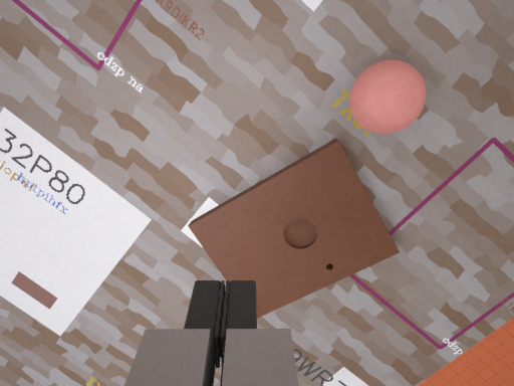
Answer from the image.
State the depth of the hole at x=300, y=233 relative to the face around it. 5 millimeters
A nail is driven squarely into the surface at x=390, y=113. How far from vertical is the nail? 23°
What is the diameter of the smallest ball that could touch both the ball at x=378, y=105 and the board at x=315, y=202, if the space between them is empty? 17 millimeters
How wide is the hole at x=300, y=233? 25 millimeters
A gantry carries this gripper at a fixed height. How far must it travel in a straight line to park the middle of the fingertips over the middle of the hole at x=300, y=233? 41 millimeters
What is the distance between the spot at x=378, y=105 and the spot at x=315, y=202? 80 millimeters
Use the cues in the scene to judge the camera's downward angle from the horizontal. 72°
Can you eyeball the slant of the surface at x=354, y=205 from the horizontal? 0°
